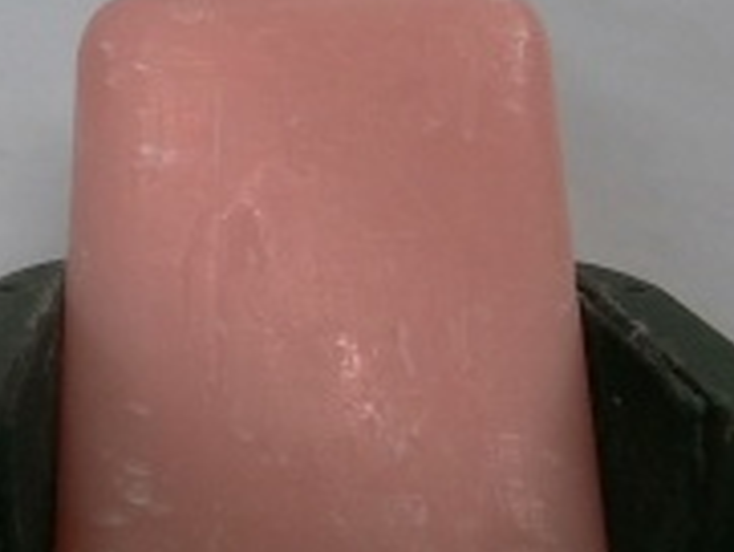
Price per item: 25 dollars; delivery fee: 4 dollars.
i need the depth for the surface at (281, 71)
3.2 inches

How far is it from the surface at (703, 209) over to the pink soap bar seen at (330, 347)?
3.2 inches

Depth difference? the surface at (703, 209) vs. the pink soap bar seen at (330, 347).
2.4 inches

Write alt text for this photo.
Close-up of a smooth pink bar between two dark gripper jaws against a pale grey background.

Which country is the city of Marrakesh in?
Morocco

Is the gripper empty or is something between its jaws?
Something is between its jaws

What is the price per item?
25 dollars

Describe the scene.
A pink, rounded-corner block with a slightly shiny, scuffed surface fills most of the view. Dark gripper jaws sit on either side of it. The background is a plain pale grey surface.

